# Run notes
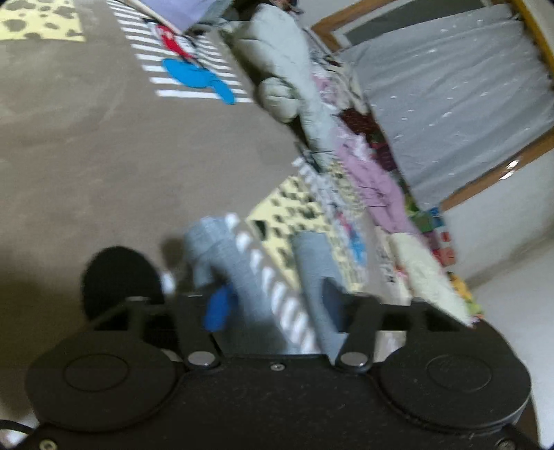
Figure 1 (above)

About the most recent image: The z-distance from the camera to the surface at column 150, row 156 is 8.1 inches.
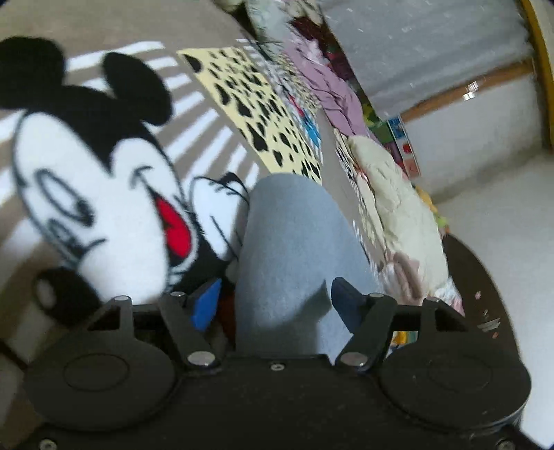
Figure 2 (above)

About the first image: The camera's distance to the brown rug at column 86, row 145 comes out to 5.8 inches.
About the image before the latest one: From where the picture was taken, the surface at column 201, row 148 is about 11.0 inches away.
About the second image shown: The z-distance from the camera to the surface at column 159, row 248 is 5.1 inches.
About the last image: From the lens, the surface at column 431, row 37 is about 42.0 inches away.
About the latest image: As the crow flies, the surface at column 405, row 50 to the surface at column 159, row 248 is 67.4 inches.
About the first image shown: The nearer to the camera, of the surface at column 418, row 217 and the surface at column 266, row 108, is the surface at column 266, row 108.
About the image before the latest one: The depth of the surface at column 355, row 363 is 2.2 inches.
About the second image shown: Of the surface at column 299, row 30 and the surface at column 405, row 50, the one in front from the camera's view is the surface at column 299, row 30.
